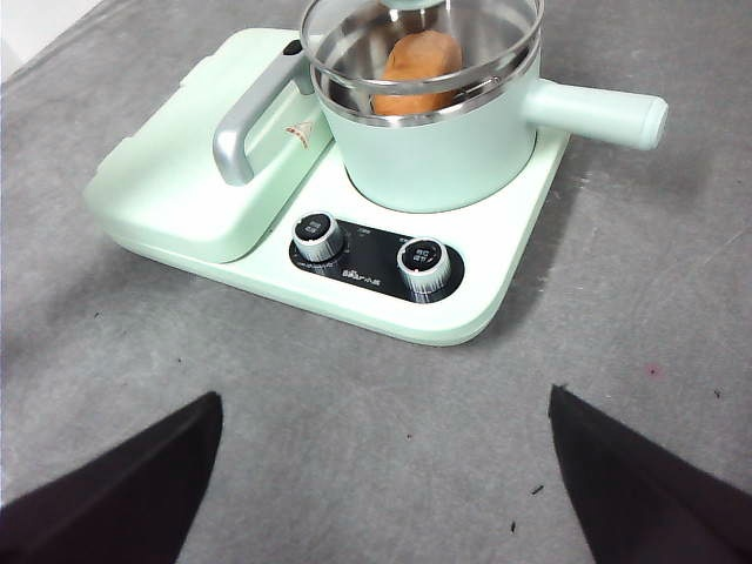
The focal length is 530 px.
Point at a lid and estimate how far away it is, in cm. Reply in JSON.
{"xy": [348, 35], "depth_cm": 38.2}
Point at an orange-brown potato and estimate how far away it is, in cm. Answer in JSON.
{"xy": [429, 53], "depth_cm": 36.2}
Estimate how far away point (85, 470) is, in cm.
8.7
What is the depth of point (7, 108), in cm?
75.0
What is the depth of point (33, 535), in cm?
6.9
